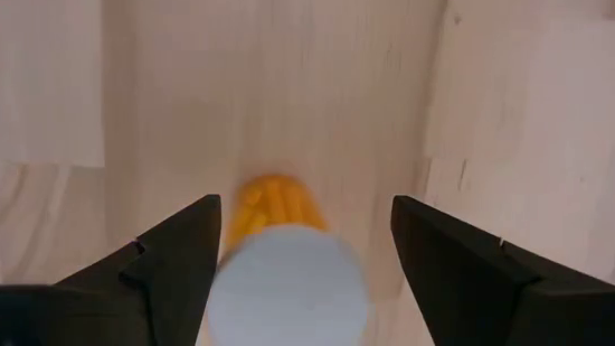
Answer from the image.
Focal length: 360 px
- sideways alignment to the white cap at 291,278: Left: 7 millimeters.
- the amber bottle at 278,203 horizontal offset from tool tip: Left: 10 millimeters.
- end effector to the amber bottle at 278,203 axial: 21 millimeters.
- vertical TCP jog to the white cap at 291,278 in wrist frame: Down: 5 millimeters.
